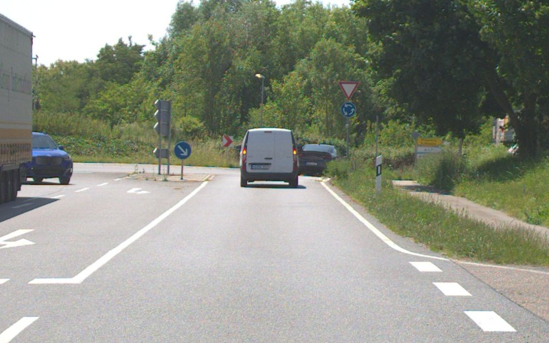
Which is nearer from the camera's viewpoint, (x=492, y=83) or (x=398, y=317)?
(x=398, y=317)

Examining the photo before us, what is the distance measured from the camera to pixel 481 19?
54.2 metres

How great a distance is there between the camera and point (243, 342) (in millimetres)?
12511

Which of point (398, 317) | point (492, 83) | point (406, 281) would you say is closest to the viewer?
point (398, 317)

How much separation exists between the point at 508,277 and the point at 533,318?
13.8ft

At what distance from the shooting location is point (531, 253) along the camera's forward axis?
2121 cm

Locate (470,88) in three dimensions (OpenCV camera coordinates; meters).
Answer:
(6.29, -2.67, 56.88)

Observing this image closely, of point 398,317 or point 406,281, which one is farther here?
point 406,281

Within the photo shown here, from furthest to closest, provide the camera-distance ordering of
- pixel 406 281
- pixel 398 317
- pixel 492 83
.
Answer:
pixel 492 83 > pixel 406 281 > pixel 398 317

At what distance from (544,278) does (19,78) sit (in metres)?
20.5

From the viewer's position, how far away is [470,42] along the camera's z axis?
55.2 m

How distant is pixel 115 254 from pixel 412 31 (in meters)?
35.6

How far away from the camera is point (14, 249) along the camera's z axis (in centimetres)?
2234

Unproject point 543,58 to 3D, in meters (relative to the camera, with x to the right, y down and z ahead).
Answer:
(6.63, -2.77, 43.54)

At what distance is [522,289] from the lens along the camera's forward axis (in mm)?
17036

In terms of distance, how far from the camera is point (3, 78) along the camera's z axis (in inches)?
1346

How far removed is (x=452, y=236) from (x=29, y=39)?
1701cm

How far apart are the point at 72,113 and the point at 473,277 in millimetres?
60940

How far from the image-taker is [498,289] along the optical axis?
17.1m

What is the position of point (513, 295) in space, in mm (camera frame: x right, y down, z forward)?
(2225, 1148, 16504)

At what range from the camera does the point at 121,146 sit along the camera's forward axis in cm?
7700

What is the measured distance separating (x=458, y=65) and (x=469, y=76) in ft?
3.80
